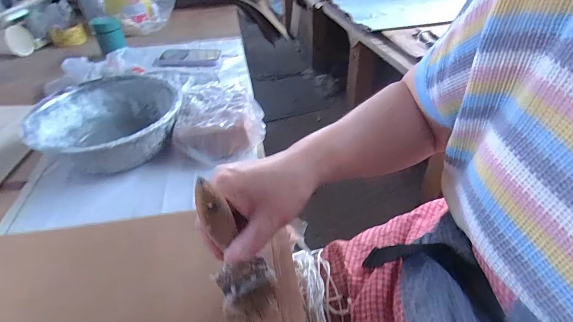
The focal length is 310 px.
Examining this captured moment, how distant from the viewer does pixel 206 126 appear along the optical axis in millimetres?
467

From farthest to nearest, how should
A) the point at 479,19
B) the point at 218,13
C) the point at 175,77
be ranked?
the point at 218,13 → the point at 175,77 → the point at 479,19

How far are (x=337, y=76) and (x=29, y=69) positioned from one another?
151.7 centimetres

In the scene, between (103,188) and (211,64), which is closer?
(103,188)

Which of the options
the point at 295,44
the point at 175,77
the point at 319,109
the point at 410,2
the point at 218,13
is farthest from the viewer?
the point at 295,44

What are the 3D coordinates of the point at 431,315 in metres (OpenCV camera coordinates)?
(0.128, 0.137, 0.277)

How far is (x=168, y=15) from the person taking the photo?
3.440 feet

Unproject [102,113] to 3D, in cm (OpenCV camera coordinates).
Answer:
(-33.8, -8.8, 57.5)

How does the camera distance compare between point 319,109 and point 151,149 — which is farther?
point 319,109

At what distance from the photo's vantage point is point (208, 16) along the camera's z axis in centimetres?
112.1

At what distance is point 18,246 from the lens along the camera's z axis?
372mm

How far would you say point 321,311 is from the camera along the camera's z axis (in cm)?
39.5

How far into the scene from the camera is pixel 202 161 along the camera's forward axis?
0.488 m

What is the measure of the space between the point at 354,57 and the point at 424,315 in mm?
1314

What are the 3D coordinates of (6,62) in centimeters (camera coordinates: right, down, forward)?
(-75.3, -26.4, 83.9)

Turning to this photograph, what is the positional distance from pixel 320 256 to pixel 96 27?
30.89 inches

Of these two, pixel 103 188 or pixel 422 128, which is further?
pixel 103 188

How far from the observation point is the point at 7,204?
44.1 centimetres

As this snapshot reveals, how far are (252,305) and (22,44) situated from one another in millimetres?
1059

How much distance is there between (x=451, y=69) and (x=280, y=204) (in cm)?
18.6

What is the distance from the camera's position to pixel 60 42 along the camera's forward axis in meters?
0.944

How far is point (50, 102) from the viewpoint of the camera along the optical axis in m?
0.516

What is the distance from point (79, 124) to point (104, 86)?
0.082 metres
